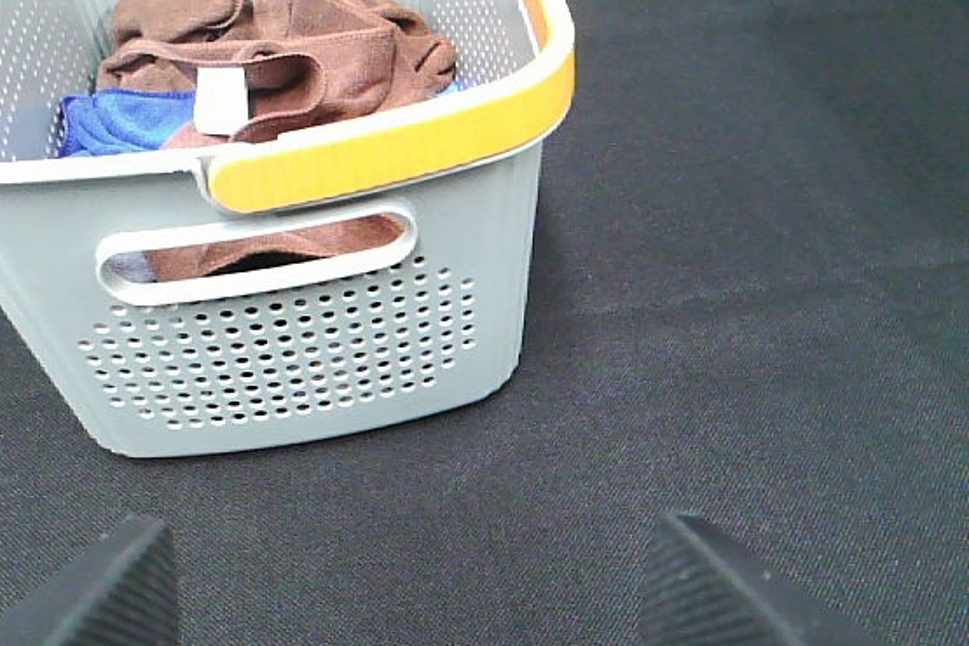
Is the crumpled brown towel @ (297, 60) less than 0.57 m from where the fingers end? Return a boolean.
True
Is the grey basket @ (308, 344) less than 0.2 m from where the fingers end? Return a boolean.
False
